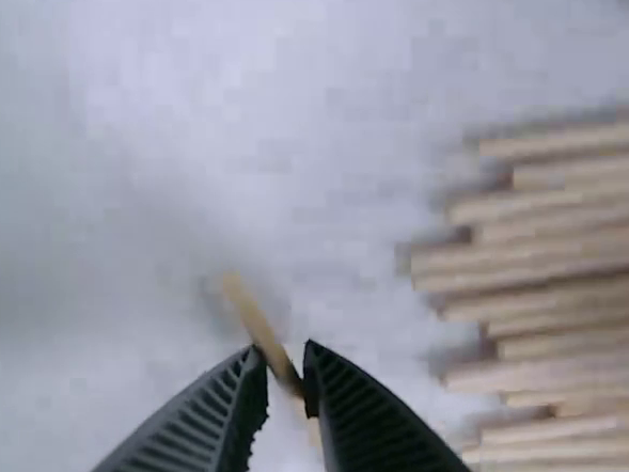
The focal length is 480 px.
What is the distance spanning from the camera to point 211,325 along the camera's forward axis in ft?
0.449

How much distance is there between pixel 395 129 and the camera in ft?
0.360

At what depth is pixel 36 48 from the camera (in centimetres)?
10.3

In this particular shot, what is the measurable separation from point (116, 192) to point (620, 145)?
0.119 metres

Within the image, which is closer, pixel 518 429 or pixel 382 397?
pixel 382 397

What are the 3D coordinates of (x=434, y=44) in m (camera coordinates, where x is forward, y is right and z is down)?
(0.101, 0.024, -0.039)

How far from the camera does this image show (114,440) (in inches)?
6.23

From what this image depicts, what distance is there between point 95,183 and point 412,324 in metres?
0.091

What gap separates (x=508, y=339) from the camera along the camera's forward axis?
138 millimetres

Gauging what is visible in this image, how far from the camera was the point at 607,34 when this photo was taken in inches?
3.95

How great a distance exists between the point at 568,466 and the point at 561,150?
0.357 ft

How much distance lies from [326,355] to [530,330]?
60 mm

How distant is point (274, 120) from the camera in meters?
0.109

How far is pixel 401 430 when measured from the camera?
92 millimetres

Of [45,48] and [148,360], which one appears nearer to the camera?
[45,48]

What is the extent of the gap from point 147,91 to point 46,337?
0.080 meters

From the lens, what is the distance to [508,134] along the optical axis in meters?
0.113

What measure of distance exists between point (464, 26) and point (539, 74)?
0.069 ft

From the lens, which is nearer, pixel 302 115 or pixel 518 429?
pixel 302 115

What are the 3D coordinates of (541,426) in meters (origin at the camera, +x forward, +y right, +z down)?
(0.154, 0.071, 0.059)

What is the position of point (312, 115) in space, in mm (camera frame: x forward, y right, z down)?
(108, 0, -27)
